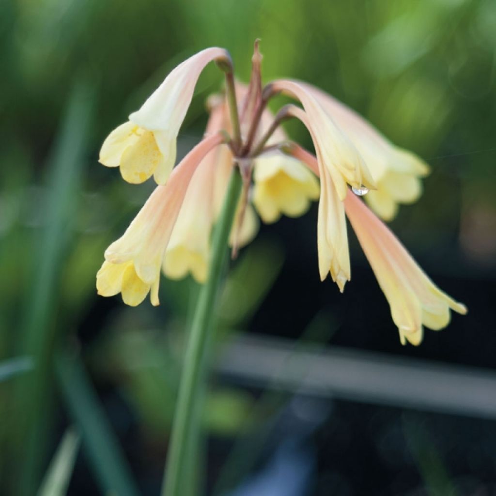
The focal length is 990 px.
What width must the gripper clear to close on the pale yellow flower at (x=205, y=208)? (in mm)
14mm

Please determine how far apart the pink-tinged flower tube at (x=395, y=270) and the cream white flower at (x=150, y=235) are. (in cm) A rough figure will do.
4cm

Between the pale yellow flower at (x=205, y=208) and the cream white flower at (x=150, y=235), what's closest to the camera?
the cream white flower

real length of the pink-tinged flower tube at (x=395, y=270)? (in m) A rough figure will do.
0.04m

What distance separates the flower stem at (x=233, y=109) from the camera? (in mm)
156mm

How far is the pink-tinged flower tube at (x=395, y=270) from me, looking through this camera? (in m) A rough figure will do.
0.16m

